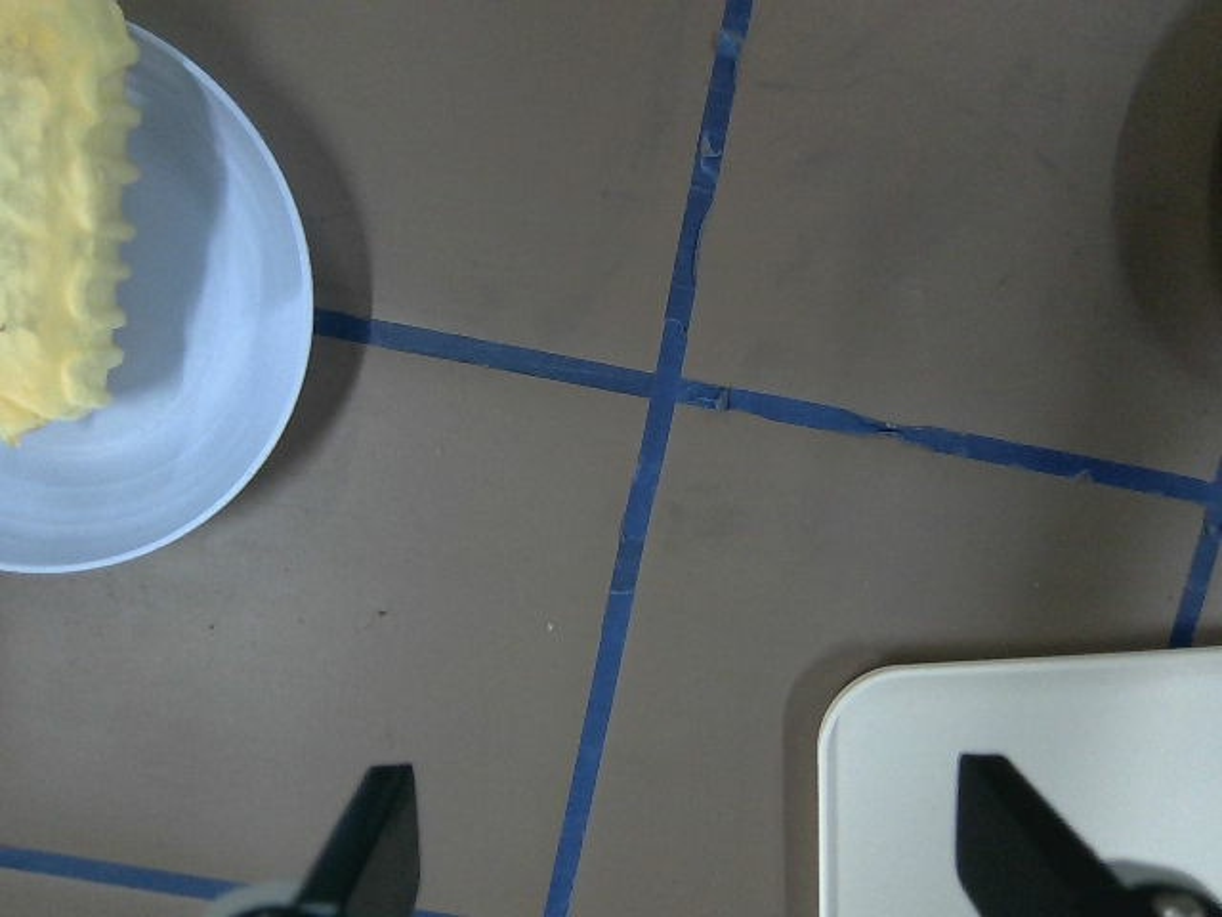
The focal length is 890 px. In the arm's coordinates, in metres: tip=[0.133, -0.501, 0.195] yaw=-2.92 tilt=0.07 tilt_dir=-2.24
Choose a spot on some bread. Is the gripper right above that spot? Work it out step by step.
Bread: at (60, 209)
Spot straight below the gripper: (619, 569)
Offset right in the image: about -0.178 m
Offset up in the image: about 0.133 m
Image right, in the arm's axes = (cos(yaw), sin(yaw)) = (cos(-2.92), sin(-2.92)) = (-0.976, -0.220)
Image up, in the arm's axes = (-sin(yaw), cos(yaw)) = (0.220, -0.976)
Move = offset right * image right + offset up * image up = -0.178 * (-0.976, -0.220) + 0.133 * (0.220, -0.976) = (0.203, -0.091) m
New position = tip + move = (0.133, -0.501) + (0.203, -0.091) = (0.336, -0.592) m
Distance to move = sqrt(0.203^2 + (-0.091)^2) = 0.222 m
Lined up (within 0.02 m)? 0.222 >= 0.02, so no
